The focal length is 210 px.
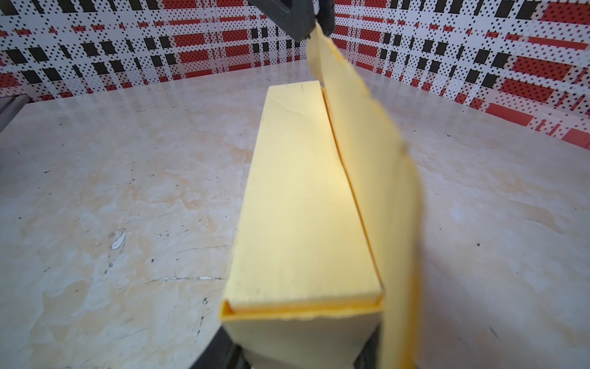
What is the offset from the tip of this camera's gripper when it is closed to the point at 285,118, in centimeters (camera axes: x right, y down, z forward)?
(-0.7, -8.5, 2.9)

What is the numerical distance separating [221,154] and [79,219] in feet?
0.482

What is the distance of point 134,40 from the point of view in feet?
1.504

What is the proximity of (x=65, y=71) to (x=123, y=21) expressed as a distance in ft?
0.505

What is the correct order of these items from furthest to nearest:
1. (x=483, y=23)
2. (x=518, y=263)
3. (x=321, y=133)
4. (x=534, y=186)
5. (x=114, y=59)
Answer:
(x=114, y=59) → (x=483, y=23) → (x=534, y=186) → (x=518, y=263) → (x=321, y=133)

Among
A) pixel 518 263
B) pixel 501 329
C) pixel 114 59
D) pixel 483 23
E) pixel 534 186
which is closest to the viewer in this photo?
pixel 501 329

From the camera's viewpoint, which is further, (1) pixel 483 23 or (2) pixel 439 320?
(1) pixel 483 23

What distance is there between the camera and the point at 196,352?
0.411ft

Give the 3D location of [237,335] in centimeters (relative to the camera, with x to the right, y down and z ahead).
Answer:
(-1.6, 3.8, 5.4)

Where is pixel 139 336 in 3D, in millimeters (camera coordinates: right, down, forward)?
(-101, 93, 131)

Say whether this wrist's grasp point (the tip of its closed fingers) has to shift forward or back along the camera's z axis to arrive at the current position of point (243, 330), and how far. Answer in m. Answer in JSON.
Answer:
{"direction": "back", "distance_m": 0.042}

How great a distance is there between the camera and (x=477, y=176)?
0.800 ft

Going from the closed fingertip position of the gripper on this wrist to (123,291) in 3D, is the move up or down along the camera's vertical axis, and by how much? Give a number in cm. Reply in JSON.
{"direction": "down", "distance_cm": 2.6}

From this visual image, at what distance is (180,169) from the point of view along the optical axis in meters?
0.251

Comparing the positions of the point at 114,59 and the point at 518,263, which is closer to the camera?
the point at 518,263

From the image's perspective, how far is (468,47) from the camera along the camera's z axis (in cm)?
40.9

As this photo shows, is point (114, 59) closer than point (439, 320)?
No

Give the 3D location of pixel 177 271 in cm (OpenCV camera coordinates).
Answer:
(-9.4, 6.7, 16.1)

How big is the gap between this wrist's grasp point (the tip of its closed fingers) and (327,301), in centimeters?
5.0

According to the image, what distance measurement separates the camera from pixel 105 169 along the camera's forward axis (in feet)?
0.815

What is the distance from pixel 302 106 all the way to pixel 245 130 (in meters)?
0.207

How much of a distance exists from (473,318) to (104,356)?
235mm

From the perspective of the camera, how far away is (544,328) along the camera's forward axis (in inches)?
5.31

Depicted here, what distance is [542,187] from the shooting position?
0.231m

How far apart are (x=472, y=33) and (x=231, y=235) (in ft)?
1.779

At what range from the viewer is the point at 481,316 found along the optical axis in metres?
0.140
